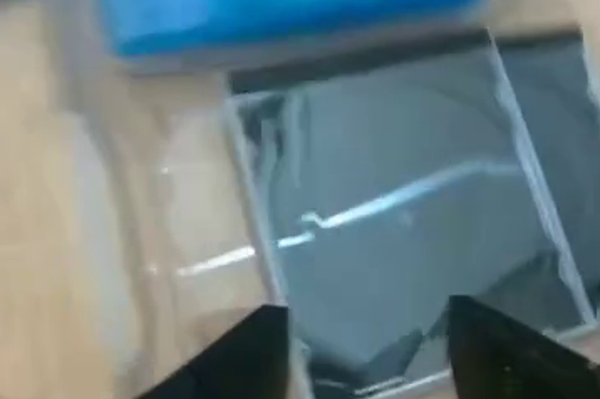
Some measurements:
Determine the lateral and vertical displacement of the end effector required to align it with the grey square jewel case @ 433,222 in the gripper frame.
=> Right 0.044 m, then down 0.035 m.
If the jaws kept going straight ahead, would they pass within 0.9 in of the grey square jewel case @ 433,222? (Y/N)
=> N
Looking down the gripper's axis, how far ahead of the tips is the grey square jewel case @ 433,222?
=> 0.146 m.
